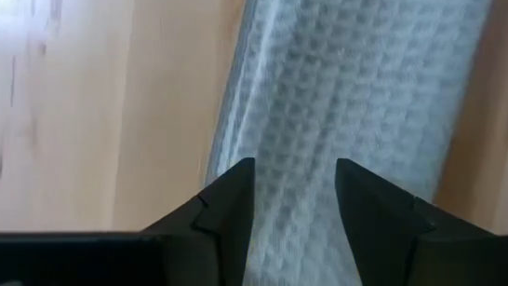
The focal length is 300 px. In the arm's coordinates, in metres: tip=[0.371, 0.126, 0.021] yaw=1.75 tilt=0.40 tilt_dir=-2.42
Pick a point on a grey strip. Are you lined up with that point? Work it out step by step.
Grey strip: pixel (295, 193)
Spot straight below the gripper: (306, 165)
Offset right in the image ~ -0.005 m
Offset up in the image ~ -0.012 m
Image right, in the arm's axes = (cos(yaw), sin(yaw)) = (cos(1.75), sin(1.75)) = (-0.178, 0.984)
Image up, in the arm's axes = (-sin(yaw), cos(yaw)) = (-0.984, -0.178)
Move = offset right * image right + offset up * image up = -0.005 * (-0.178, 0.984) + (-0.012) * (-0.984, -0.178) = (0.013, -0.003) m
Target = tip + move = (0.371, 0.126) + (0.013, -0.003) = (0.384, 0.123) m
Distance to move = sqrt(0.013**2 + (-0.003)**2) = 0.013 m
Lined up (within 0.02 m)? 0.013 < 0.02, so yes
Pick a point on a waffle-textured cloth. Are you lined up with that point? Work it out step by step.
Waffle-textured cloth: pixel (344, 82)
Spot straight below the gripper: (306, 165)
Offset right in the image ~ 0.016 m
Offset up in the image ~ 0.035 m
Image right, in the arm's axes = (cos(yaw), sin(yaw)) = (cos(1.75), sin(1.75)) = (-0.178, 0.984)
Image up, in the arm's axes = (-sin(yaw), cos(yaw)) = (-0.984, -0.178)
Move = offset right * image right + offset up * image up = 0.016 * (-0.178, 0.984) + 0.035 * (-0.984, -0.178) = (-0.037, 0.010) m
Target = tip + move = (0.371, 0.126) + (-0.037, 0.010) = (0.334, 0.136) m
Distance to move = sqrt((-0.037)**2 + 0.010**2) = 0.038 m
Lined up (within 0.02 m)? 0.038 >= 0.02, so no
